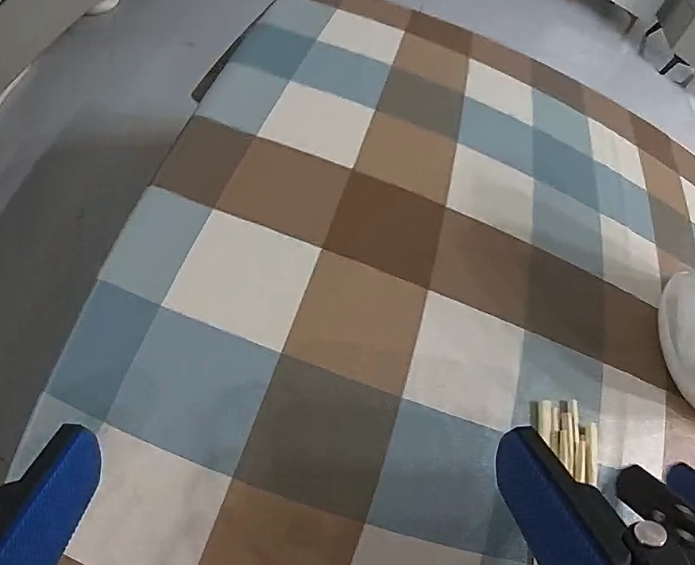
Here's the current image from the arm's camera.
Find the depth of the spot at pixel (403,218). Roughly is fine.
11 in
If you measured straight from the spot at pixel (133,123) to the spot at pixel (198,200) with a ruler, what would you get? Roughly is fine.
22 in
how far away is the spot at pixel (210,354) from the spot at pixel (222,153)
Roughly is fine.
5 in
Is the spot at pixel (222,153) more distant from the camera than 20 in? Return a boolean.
false
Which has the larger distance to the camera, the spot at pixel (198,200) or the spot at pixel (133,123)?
the spot at pixel (133,123)
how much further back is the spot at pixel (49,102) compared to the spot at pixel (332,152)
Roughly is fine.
15 in
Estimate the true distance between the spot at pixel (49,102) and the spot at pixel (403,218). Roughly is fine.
29 in
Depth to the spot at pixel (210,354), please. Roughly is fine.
9 in
